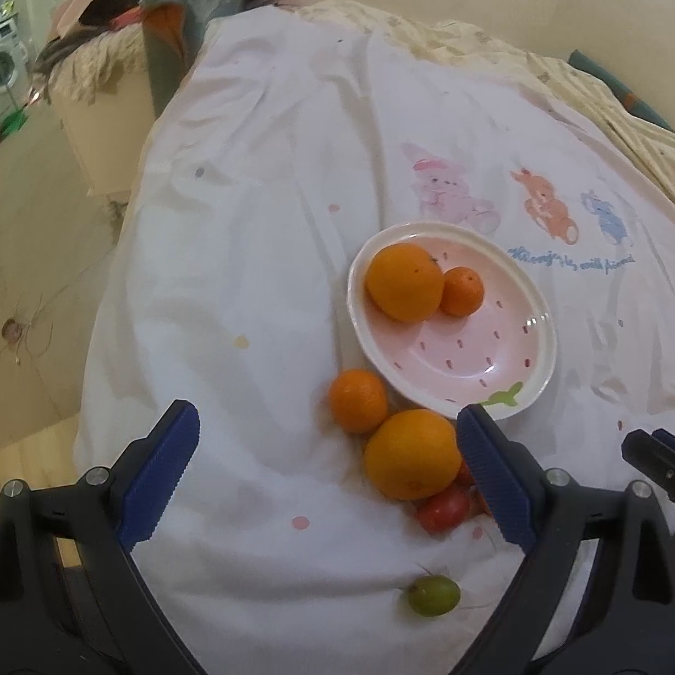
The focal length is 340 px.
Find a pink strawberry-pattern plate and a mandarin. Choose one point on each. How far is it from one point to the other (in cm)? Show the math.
Pink strawberry-pattern plate: pixel (483, 345), depth ≈ 28.2 cm
Mandarin: pixel (461, 291), depth ≈ 27.1 cm
Offset in the image plane ≈ 5.5 cm
Depth offset = 28.2 - 27.1 = 1.1 cm
Straight-line distance = √(offset in the image plane² + depth offset²) = √(5.5² + 1.1²) = 5.6 cm
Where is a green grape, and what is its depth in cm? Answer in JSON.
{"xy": [433, 595], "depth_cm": 14.4}
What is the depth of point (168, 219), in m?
0.274
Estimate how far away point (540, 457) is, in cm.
22.2
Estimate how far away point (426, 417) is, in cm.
20.1
